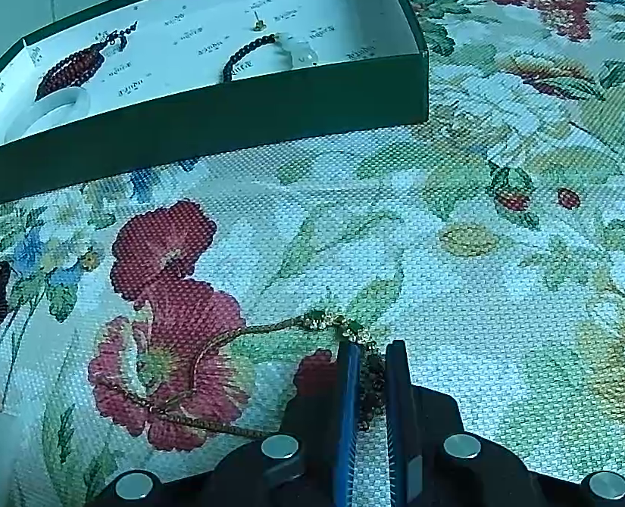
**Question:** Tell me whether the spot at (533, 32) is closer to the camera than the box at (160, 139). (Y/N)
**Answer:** N

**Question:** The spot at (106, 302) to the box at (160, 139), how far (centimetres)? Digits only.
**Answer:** 7.9

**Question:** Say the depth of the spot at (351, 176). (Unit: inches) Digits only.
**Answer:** 7.3

